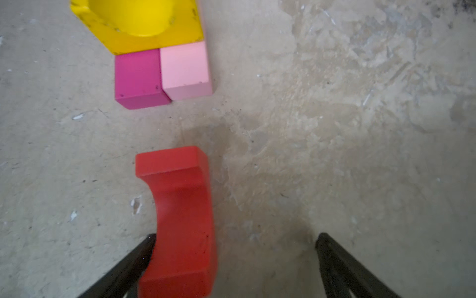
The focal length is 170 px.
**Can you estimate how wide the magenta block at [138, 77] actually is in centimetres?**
Side to side, the width of the magenta block at [138, 77] is about 2.9 cm.

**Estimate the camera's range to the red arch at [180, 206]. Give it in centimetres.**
The z-distance from the camera to the red arch at [180, 206] is 8.9 cm.

